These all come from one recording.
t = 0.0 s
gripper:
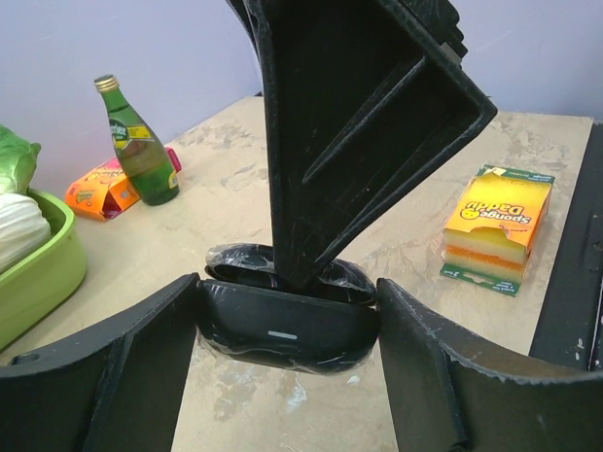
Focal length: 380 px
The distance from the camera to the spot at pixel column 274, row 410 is 29.0 cm.
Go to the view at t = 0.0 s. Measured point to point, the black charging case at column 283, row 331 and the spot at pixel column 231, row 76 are 85.8 cm apart.
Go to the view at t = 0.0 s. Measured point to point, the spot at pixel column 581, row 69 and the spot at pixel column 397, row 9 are 63.5 cm apart.
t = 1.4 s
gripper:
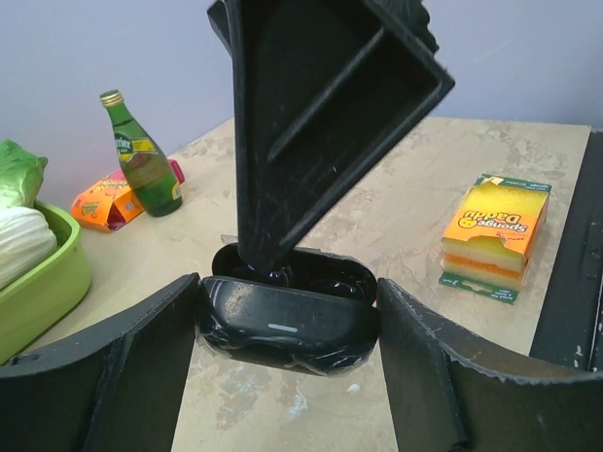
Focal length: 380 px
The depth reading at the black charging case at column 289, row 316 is 12.5 cm.
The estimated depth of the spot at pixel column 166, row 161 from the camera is 57.0 cm.
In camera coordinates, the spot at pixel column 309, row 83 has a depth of 11.1 cm.
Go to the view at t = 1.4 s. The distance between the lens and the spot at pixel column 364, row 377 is 30.5 cm.
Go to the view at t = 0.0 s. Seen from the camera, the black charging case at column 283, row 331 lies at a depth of 12.5 cm.
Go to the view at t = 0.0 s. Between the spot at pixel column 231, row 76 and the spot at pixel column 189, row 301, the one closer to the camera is the spot at pixel column 189, row 301.
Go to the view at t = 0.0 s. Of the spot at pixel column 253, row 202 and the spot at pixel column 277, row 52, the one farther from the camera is the spot at pixel column 253, row 202.
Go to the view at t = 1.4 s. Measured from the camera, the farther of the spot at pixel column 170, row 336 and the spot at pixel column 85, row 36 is the spot at pixel column 85, row 36.
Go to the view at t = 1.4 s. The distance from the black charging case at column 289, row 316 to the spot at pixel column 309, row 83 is 7.3 cm.
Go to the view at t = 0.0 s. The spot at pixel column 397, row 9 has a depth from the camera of 8.6 cm.
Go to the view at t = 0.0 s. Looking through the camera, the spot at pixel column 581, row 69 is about 55.0 cm away.
